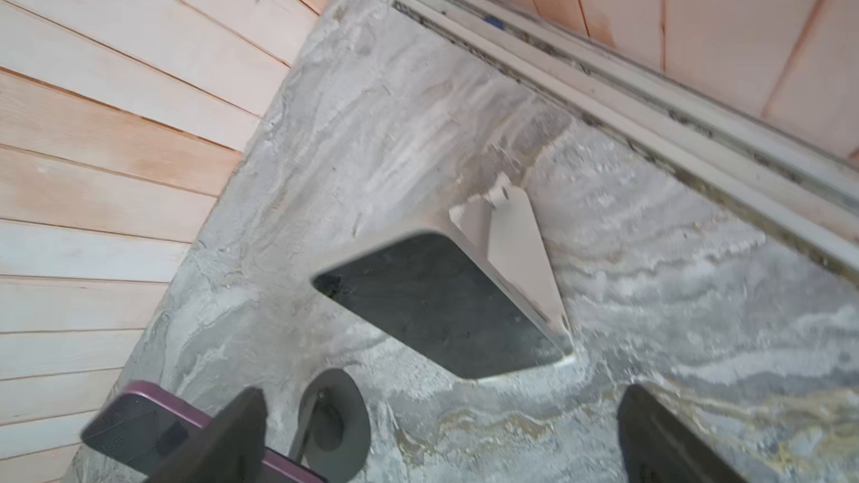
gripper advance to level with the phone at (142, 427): 8.4 cm.
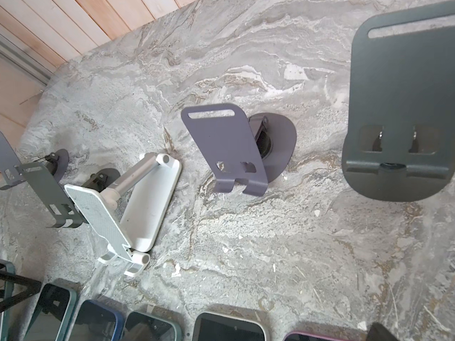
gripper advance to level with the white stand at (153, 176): 22.5 cm.
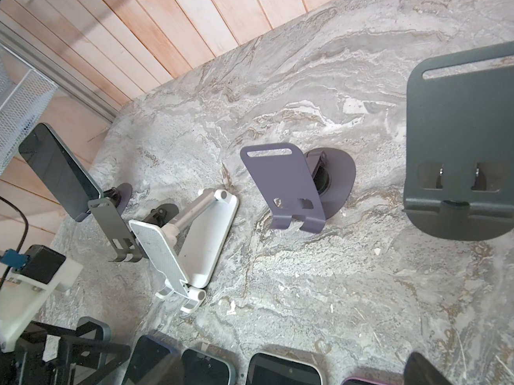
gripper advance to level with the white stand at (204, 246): 20.7 cm.
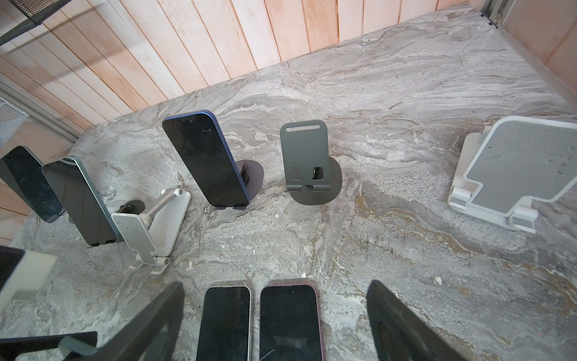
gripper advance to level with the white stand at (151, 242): 17.0 cm.
